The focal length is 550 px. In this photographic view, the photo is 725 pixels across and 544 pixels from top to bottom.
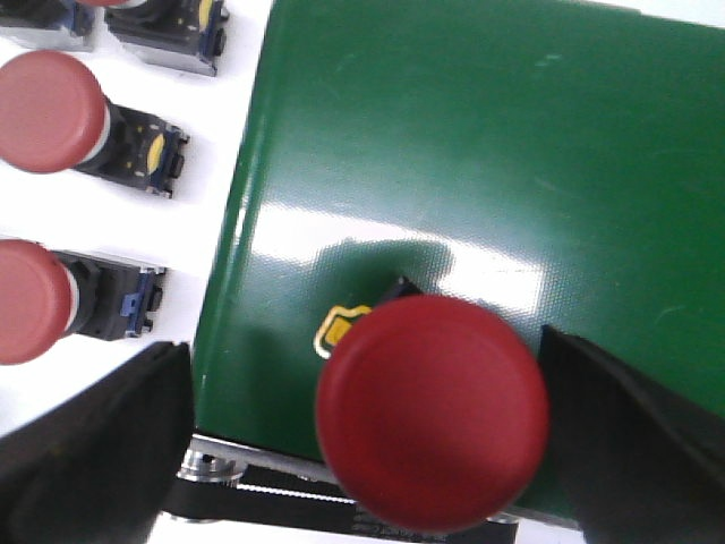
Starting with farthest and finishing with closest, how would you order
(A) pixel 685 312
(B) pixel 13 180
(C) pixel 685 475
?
(B) pixel 13 180 → (A) pixel 685 312 → (C) pixel 685 475

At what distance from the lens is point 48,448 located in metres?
0.069

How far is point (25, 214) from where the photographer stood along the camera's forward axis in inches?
9.67

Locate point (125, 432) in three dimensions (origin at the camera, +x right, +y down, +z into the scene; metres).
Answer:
(-0.035, 0.028, 0.083)

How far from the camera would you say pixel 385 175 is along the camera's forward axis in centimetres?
16.8

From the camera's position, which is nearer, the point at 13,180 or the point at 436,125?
the point at 436,125

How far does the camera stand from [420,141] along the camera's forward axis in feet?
0.549

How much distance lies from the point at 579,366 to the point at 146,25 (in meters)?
0.187

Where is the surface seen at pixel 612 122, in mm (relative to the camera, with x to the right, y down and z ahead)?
(73, -36, 164)

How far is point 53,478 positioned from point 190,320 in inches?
7.08

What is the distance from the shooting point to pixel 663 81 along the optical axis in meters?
0.163

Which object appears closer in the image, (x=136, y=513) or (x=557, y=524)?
(x=136, y=513)

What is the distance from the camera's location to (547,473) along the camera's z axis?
16.1 centimetres

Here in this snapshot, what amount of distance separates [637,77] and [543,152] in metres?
0.034

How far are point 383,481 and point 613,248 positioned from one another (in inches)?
4.11

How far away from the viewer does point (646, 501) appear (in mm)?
80

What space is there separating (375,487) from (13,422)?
0.217 m

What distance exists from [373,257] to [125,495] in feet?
0.320

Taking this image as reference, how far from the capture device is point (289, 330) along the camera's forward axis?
167 millimetres

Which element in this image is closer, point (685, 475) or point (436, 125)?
point (685, 475)

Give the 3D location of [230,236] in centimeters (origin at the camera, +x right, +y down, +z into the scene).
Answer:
(-4.1, -0.3, 17.1)

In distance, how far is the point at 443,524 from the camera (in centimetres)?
9.4

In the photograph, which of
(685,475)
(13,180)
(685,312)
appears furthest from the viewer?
(13,180)
